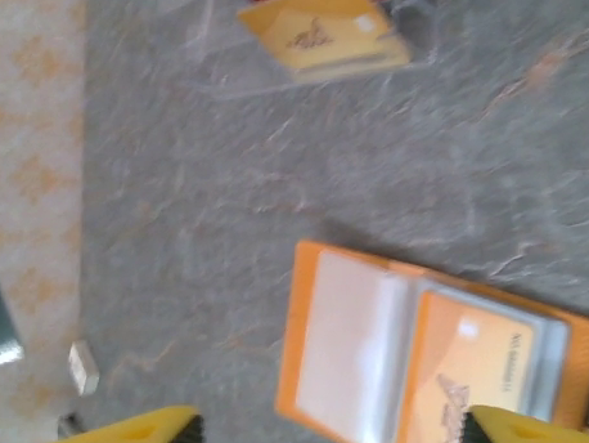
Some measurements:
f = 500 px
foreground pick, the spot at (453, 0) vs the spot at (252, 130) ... the spot at (453, 0)
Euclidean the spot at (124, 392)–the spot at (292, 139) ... 35.3 cm
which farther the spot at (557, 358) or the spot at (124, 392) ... the spot at (124, 392)
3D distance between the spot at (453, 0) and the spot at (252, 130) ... 16.2 cm
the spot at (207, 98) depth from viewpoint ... 39.5 cm
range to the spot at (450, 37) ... 22.9 cm
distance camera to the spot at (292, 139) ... 31.6 cm
